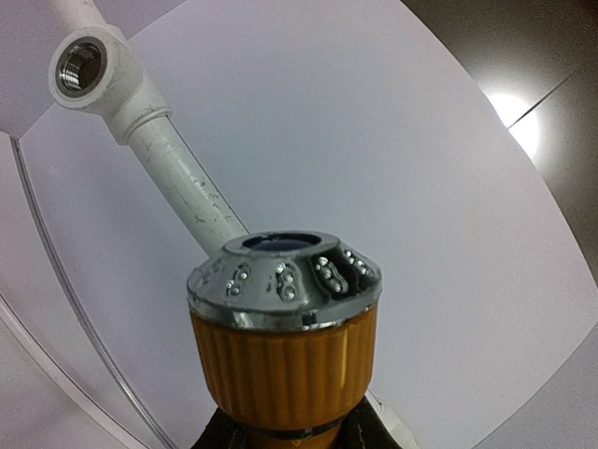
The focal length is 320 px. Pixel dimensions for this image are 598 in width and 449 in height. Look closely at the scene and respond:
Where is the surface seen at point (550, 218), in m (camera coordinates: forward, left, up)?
(0.522, -0.539, 0.014)

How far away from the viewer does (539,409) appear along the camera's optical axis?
17.55 inches

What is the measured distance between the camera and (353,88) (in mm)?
561

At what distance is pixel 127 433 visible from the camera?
41.1 cm

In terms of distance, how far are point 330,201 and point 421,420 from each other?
0.449m

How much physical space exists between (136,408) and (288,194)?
49.2cm

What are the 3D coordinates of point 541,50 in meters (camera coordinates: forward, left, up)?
(0.597, -0.672, 0.472)

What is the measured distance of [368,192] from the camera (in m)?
0.542

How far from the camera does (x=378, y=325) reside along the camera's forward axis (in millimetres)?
521

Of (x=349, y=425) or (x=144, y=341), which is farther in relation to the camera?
(x=144, y=341)

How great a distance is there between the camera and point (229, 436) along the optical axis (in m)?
0.060

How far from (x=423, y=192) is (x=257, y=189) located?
0.293 meters

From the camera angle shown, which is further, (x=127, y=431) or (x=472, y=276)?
(x=472, y=276)

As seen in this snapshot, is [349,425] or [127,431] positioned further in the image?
[127,431]

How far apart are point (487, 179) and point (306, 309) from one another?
2.030ft

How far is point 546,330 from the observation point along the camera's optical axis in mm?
500

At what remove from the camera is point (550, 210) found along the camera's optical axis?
52.4 cm

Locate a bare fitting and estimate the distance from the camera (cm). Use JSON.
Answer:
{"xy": [79, 67], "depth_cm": 10.4}
